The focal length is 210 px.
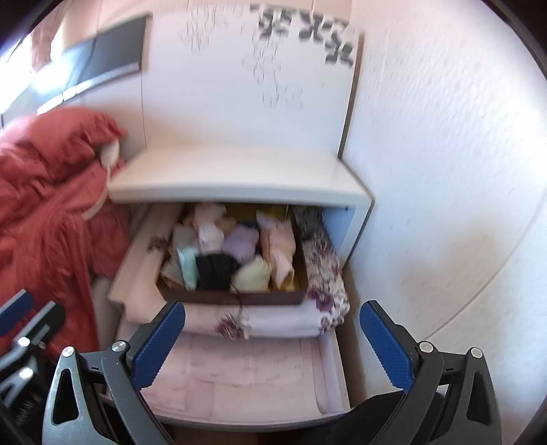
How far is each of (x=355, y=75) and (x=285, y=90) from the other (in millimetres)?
193

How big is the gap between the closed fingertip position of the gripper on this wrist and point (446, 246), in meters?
0.228

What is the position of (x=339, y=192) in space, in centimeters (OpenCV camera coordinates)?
(12.5, -7.7, 37.4)

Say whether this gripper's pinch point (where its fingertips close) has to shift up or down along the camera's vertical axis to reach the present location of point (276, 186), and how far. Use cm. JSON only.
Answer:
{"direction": "up", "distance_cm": 11.8}

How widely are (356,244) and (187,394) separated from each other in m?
0.495

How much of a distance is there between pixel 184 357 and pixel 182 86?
631 millimetres

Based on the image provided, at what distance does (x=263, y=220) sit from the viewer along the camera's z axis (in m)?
0.470

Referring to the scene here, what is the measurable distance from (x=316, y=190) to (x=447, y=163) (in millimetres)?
231

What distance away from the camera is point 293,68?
38.8 centimetres

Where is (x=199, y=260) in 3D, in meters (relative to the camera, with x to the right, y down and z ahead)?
(-0.125, 0.045, 0.342)

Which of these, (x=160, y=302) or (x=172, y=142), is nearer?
(x=160, y=302)

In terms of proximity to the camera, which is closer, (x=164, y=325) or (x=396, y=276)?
(x=164, y=325)

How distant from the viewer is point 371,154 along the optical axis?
0.387 meters

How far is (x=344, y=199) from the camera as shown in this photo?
37.9 cm

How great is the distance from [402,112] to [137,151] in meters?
0.650

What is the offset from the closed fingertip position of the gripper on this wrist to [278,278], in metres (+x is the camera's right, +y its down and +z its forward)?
(0.009, 0.044, 0.241)

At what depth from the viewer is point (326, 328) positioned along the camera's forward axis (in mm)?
369

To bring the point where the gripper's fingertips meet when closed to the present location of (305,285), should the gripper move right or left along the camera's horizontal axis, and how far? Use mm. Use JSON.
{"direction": "right", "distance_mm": 57}

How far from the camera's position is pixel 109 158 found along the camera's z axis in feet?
1.259

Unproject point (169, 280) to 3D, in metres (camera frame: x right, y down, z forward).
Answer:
(-0.192, 0.087, 0.350)

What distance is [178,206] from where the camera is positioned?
562 millimetres

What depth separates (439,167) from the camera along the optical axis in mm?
204

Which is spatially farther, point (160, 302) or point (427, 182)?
point (160, 302)

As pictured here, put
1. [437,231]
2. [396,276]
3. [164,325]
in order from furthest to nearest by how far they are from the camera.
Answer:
[396,276], [437,231], [164,325]

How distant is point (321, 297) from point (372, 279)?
10.9 centimetres

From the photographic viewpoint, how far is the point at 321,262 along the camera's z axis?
1.537 feet

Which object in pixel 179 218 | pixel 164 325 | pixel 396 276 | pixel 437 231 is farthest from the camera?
pixel 179 218
